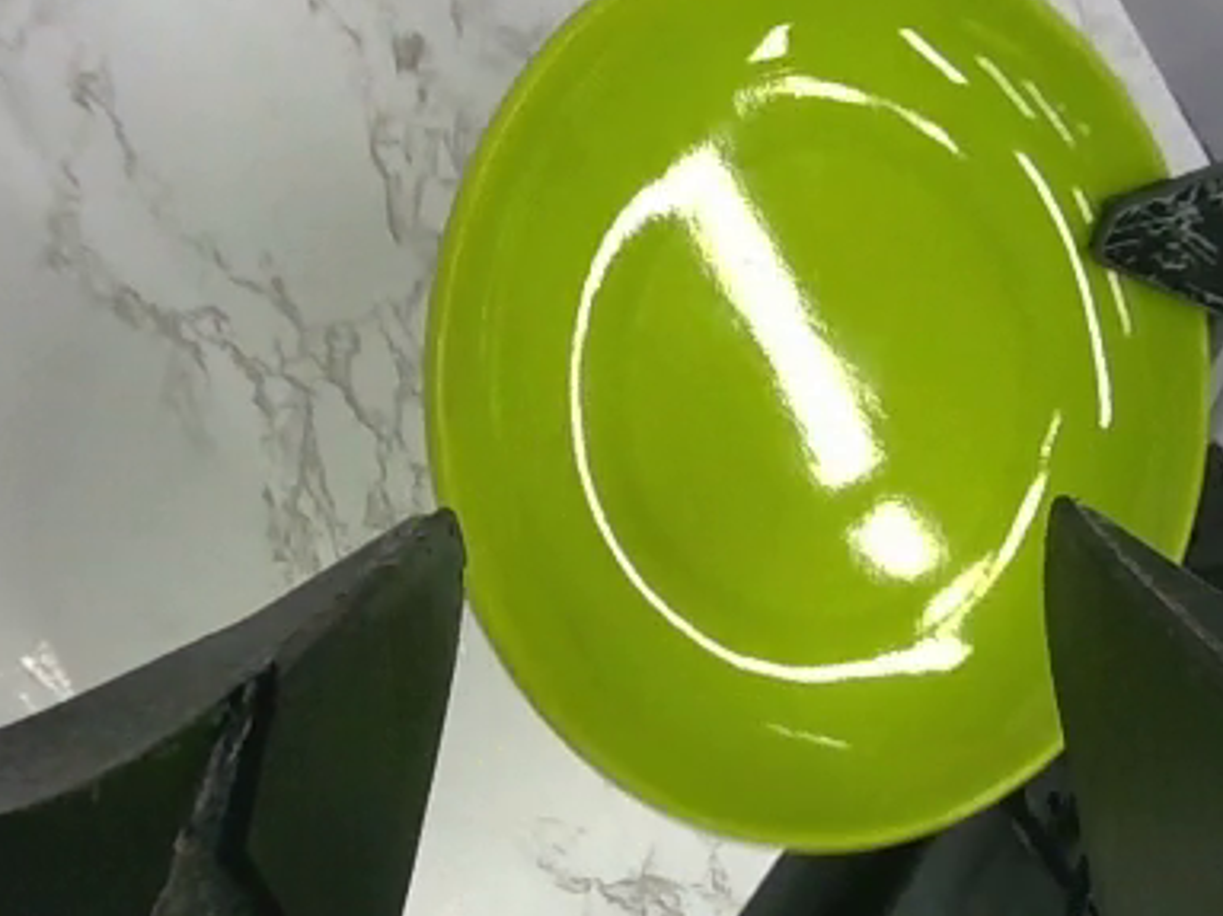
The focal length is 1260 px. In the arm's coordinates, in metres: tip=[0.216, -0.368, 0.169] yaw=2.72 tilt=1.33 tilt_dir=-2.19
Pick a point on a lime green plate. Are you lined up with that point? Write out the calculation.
Lime green plate: at (783, 343)
Going straight down, the gripper lands at: (539, 613)
Error right in the image ≈ 0.037 m
Error up in the image ≈ 0.051 m
Image right, in the arm's axes = (cos(yaw), sin(yaw)) = (cos(2.72), sin(2.72)) = (-0.912, 0.409)
Image up, in the arm's axes = (-sin(yaw), cos(yaw)) = (-0.409, -0.912)
Move = error right × image right + error up × image up = 0.037 × (-0.912, 0.409) + 0.051 × (-0.409, -0.912) = (-0.055, -0.031) m
Goal = tip + move = (0.216, -0.368) + (-0.055, -0.031) = (0.161, -0.399) m
Distance to move = √((-0.055)² + (-0.031)²) = 0.063 m
Lined up (within 0.02 m)? 0.063 ≥ 0.02, so no
